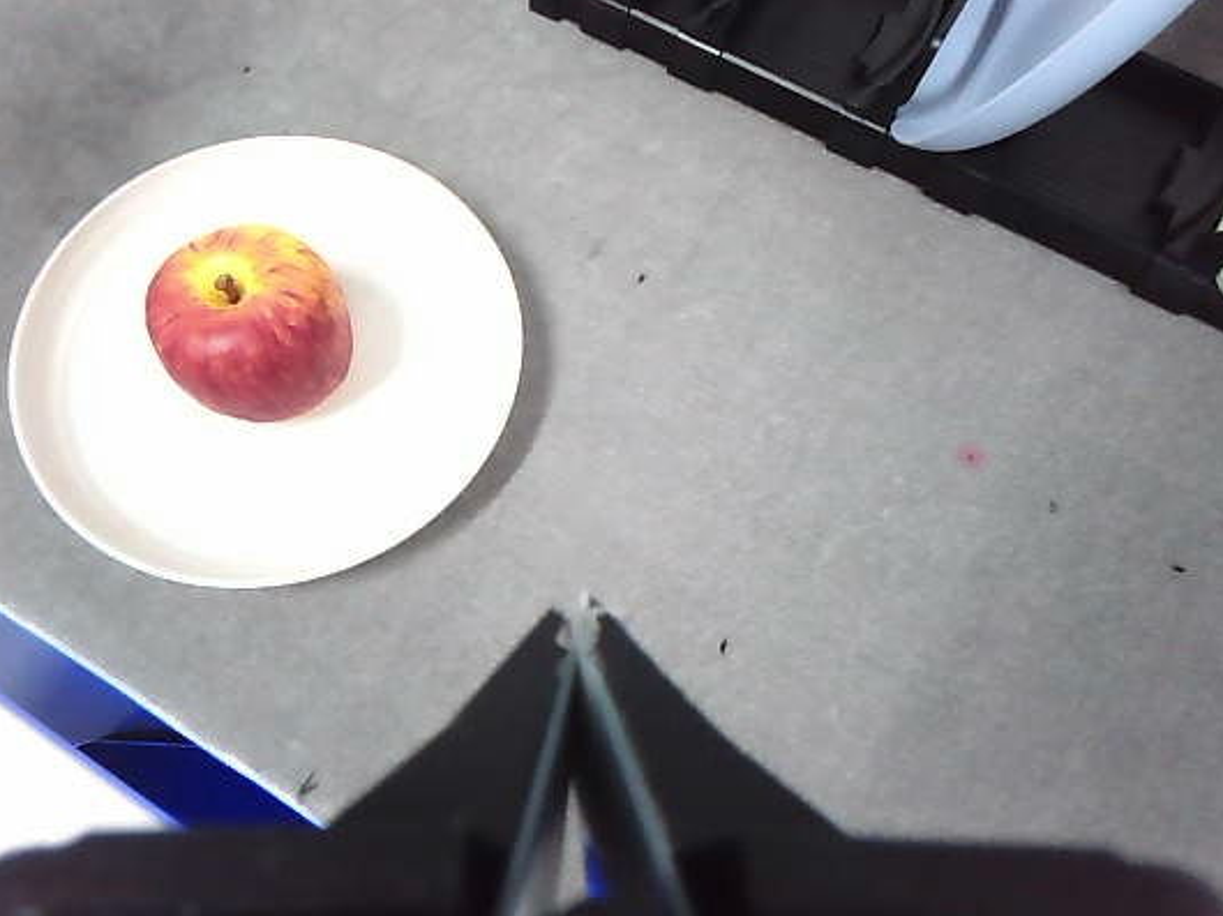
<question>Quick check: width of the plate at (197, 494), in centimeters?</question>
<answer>Around 20.5cm</answer>
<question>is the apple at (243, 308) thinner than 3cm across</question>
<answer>Nope</answer>
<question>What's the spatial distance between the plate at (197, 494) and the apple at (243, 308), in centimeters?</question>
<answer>Around 9.2cm</answer>
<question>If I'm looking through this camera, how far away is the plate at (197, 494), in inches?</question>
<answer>Around 16.4in</answer>
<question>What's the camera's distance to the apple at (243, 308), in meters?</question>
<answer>Around 0.366m</answer>
